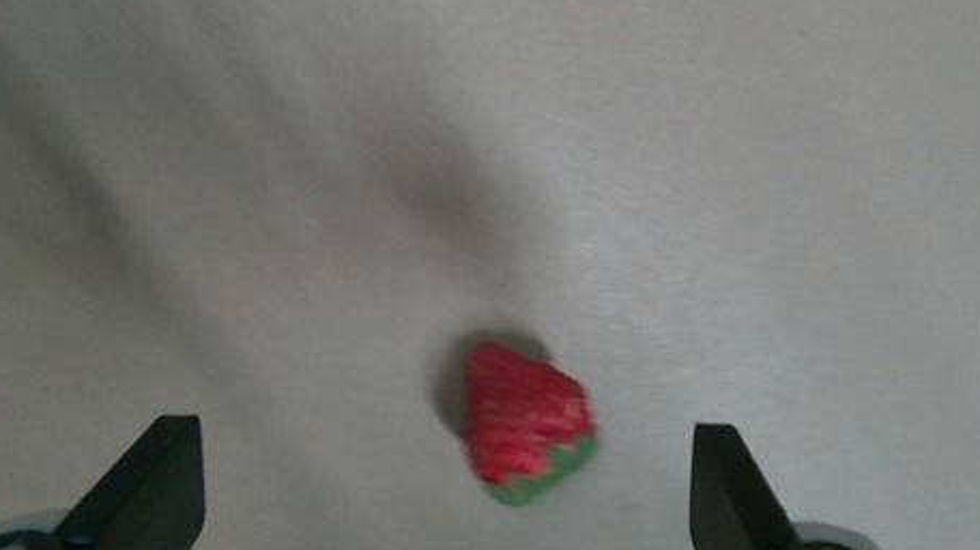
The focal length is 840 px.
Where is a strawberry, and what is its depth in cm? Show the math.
Position in the image: (529, 426)
Endpoints: (528, 500), (533, 362)
Span in pixels = sqrt((533 - 528)^2 + (500 - 362)^2) = 138 px
Physical span ≈ 3.0 cm
Distance = focal length * physical span / span in pixels = 840 * 3.0 / 138 = 18.3 cm
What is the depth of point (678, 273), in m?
0.21
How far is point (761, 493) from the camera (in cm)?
12.2
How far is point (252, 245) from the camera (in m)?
0.20
